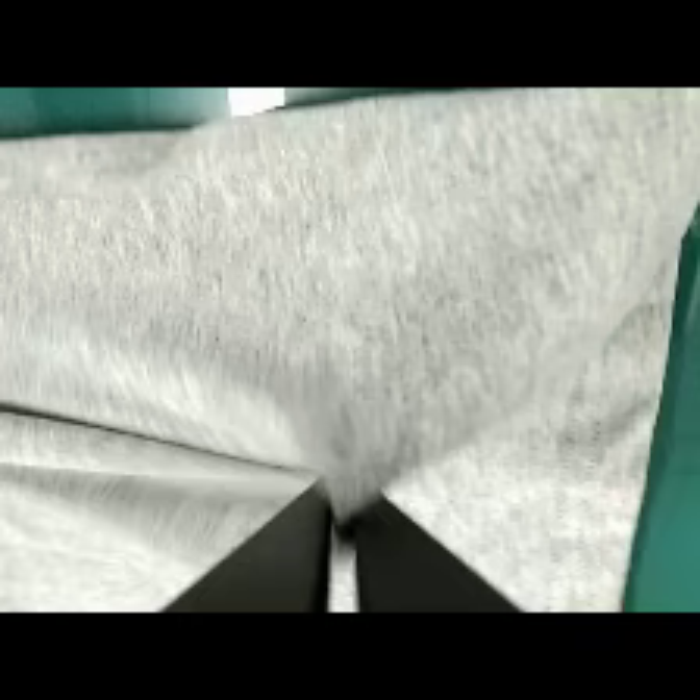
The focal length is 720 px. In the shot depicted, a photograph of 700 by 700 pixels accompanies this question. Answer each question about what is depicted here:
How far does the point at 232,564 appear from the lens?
0.392 ft

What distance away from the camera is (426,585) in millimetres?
110

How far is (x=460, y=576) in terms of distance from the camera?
4.46 inches

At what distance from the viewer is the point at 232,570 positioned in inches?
4.61
